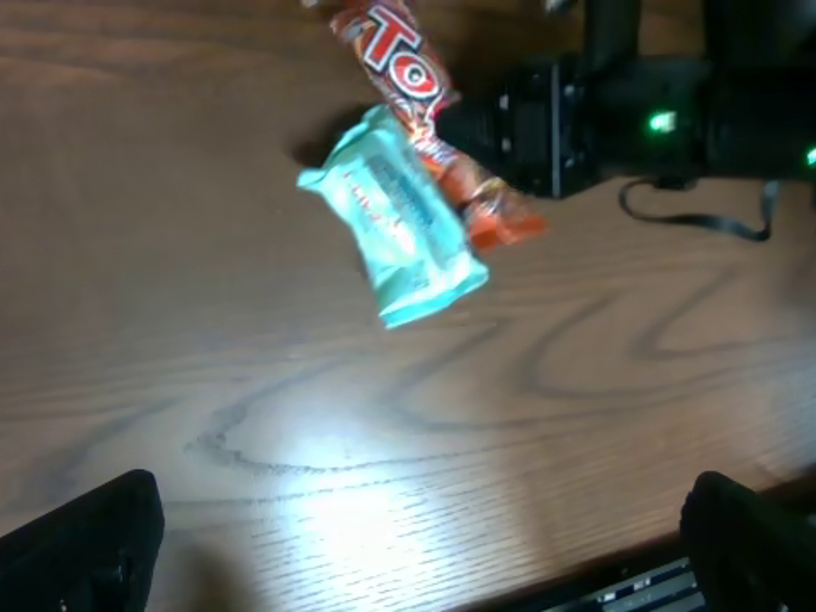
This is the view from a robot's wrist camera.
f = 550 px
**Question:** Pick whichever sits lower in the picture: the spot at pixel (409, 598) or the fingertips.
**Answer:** the spot at pixel (409, 598)

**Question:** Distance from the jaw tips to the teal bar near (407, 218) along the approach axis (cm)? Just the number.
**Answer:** 22.9

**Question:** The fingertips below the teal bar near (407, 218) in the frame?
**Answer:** yes

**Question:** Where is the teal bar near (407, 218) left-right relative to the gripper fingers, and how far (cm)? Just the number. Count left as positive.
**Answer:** +0.7

